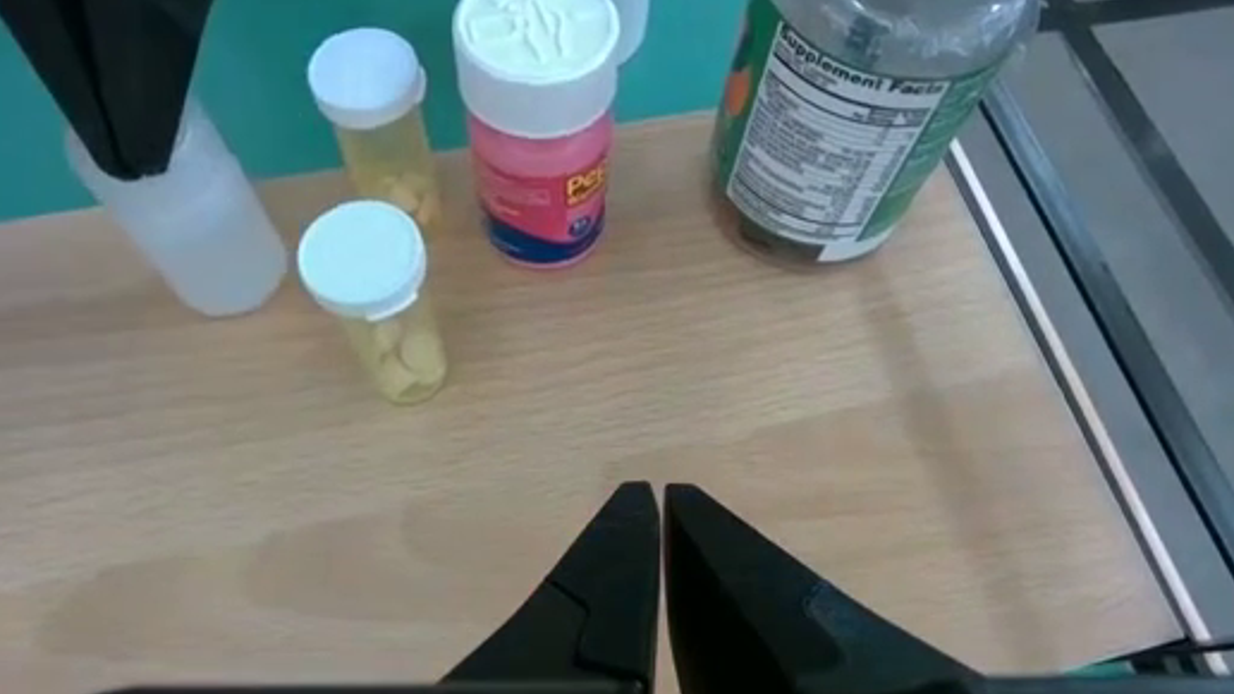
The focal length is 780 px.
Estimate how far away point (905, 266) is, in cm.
24.4
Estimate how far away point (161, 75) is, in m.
0.163
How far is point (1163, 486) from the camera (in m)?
0.205
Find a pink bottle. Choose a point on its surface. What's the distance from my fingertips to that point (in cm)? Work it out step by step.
Where the fingertips would meet: pixel (675, 526), depth ≈ 10.9 cm
Pink bottle: pixel (534, 25), depth ≈ 17.5 cm
Ahead = object depth − fingertip depth = 17.5 − 10.9 = 6.6 cm
Right of the fingertips ≈ -2.5 cm
Down from the fingertips ≈ -10.2 cm
Straight-line distance = √(ahead² + right² + down²) = √(6.6² + (-2.5)² + (-10.2)²) = 12.4 cm
